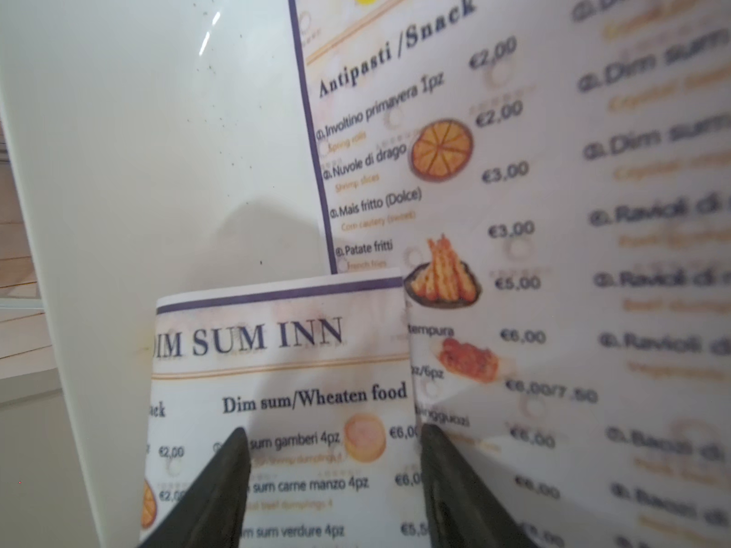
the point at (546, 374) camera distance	0.08m
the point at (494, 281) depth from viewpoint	0.08m
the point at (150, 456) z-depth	0.10m
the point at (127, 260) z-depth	0.11m
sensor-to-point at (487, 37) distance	0.07m
